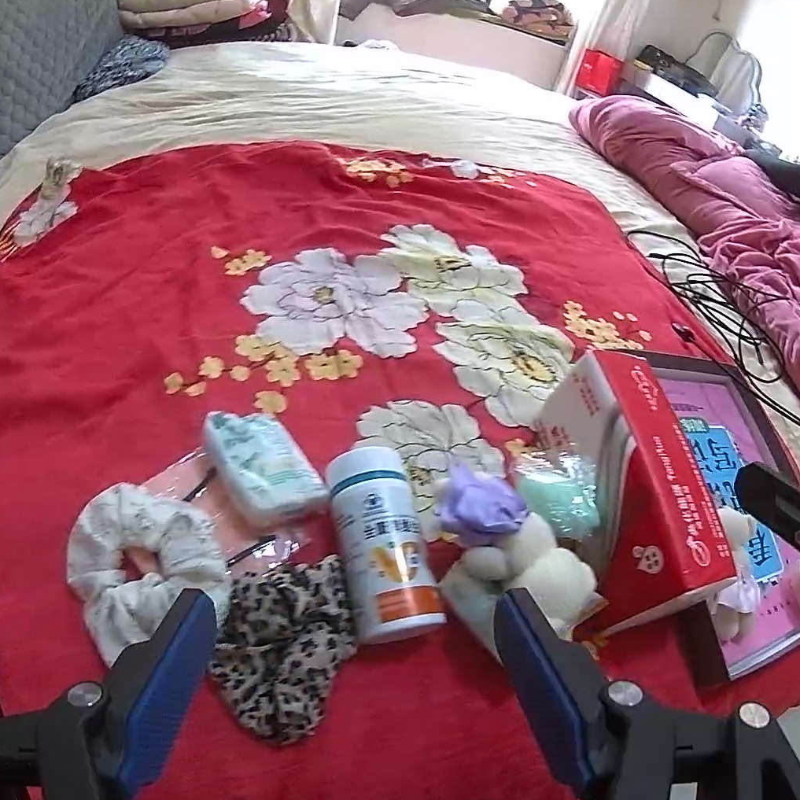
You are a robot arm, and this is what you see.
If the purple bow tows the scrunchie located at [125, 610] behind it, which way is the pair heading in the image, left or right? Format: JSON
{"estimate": "right"}
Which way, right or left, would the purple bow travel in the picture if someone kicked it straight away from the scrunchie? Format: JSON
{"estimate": "right"}
